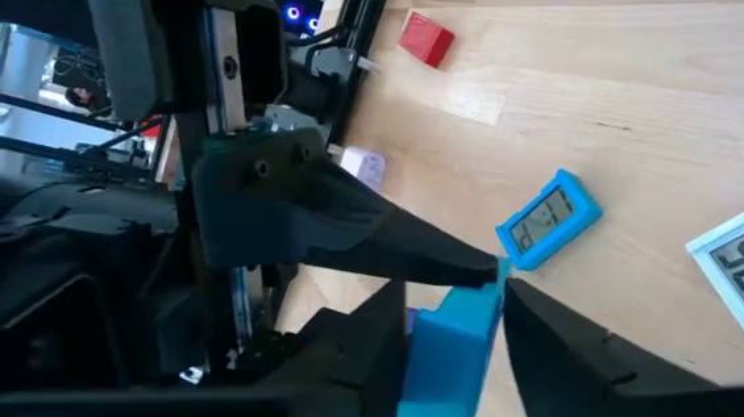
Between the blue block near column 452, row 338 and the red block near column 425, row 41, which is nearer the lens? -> the blue block
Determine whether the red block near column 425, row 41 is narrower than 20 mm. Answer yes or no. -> no
